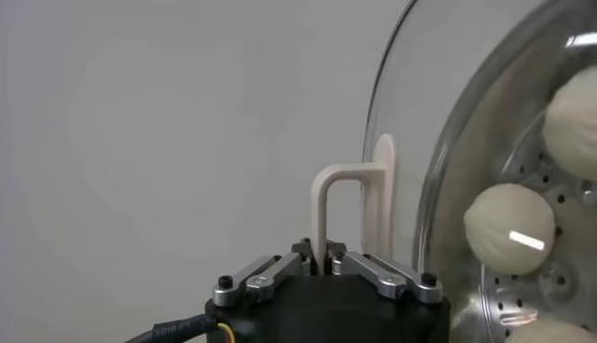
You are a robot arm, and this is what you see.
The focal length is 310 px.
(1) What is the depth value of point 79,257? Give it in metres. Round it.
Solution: I'd estimate 0.59 metres.
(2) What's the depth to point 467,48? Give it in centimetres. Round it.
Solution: Point 467,48 sits about 49 centimetres away.
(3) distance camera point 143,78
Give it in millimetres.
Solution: Point 143,78 sits about 526 millimetres away.
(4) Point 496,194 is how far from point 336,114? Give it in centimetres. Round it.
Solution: Best guess: 31 centimetres.
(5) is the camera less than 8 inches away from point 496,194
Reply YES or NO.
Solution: NO
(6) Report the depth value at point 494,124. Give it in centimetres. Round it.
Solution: Approximately 28 centimetres.
